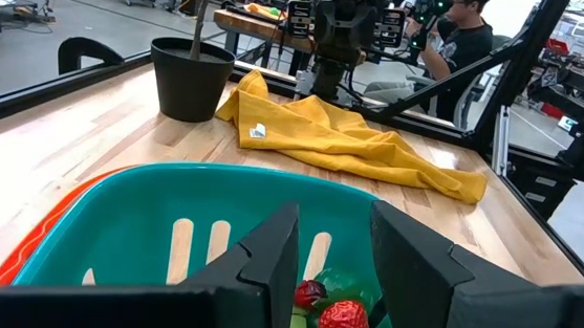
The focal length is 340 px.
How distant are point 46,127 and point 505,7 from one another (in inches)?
179.64

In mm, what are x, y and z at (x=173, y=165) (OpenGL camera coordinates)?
(-78, -1, -229)

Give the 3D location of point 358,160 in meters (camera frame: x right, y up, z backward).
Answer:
(0.099, 0.005, -0.504)

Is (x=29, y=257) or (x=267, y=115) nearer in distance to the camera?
(x=29, y=257)

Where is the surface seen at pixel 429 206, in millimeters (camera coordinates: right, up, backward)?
(193, -60, -467)

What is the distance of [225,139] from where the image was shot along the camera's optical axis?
1.625 feet

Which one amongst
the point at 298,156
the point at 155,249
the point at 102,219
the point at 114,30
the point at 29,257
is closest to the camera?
the point at 29,257

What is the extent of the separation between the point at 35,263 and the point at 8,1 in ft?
15.031

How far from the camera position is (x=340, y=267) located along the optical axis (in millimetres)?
277

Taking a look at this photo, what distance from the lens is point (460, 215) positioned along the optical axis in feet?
1.534

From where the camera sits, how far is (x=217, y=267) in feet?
0.211

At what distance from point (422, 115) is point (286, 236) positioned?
2.603 feet

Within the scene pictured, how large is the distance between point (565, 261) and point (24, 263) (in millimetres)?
559

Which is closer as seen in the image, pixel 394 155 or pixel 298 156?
pixel 298 156

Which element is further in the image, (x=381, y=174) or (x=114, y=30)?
(x=114, y=30)

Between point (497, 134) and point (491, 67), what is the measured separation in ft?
0.456

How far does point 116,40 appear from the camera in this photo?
3.719 metres

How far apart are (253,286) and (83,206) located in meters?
0.173

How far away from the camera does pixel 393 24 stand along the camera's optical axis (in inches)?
21.18

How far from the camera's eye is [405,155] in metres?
0.527

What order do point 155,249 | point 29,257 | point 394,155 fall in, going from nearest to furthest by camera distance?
point 29,257
point 155,249
point 394,155

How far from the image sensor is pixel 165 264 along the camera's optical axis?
25.5 centimetres

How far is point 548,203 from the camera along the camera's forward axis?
0.761m
